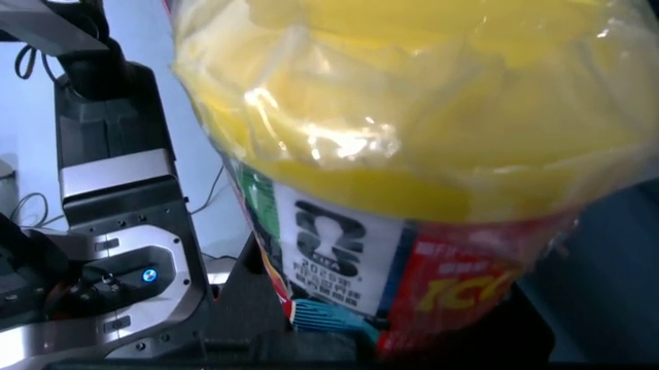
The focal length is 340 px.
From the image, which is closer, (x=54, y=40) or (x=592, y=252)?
(x=592, y=252)

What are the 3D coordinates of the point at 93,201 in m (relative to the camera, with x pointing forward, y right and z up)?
(0.447, -0.313, -0.023)

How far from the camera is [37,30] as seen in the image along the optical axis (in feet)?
1.353

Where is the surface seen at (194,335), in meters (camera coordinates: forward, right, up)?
(0.386, -0.153, -0.174)

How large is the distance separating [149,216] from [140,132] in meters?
0.138

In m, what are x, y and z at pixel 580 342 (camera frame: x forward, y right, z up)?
(0.259, 0.196, -0.123)

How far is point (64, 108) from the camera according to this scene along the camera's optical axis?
507mm

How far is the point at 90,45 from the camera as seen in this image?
45.6 cm

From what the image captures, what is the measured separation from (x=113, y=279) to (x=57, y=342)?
0.254 ft

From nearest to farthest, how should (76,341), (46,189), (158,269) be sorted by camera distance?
1. (76,341)
2. (158,269)
3. (46,189)

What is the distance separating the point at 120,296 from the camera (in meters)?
0.396

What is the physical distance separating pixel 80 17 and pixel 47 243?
0.299m

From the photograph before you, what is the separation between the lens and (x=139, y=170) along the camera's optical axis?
478mm

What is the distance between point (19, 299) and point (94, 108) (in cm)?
31.4

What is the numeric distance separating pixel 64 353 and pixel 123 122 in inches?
12.79

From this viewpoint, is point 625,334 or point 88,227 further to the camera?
point 88,227

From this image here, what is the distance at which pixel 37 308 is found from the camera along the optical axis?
12.63 inches

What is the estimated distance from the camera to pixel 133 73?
1.836 feet

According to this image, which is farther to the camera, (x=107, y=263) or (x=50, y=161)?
(x=50, y=161)

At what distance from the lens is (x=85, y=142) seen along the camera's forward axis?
487 mm

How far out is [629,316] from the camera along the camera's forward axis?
0.887 ft

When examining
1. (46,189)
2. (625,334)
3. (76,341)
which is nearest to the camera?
(625,334)

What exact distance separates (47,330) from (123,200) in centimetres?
17.9
